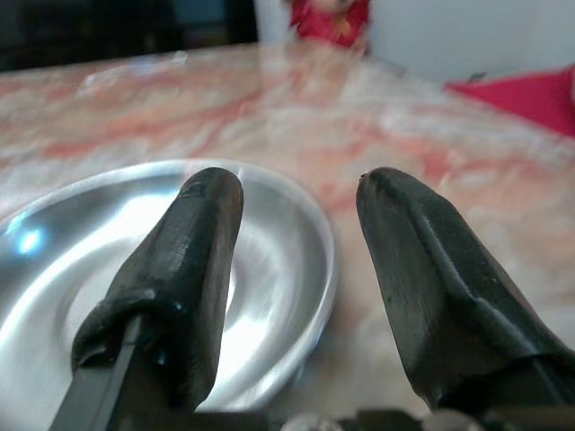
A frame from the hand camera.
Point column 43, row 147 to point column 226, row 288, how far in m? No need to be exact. 0.41 metres
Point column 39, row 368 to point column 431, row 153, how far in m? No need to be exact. 0.29 metres
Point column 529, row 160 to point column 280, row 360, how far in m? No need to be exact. 0.25 metres
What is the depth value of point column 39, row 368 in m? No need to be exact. 0.16 metres
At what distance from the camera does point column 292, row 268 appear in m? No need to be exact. 0.19 metres
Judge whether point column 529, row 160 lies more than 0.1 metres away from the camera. yes
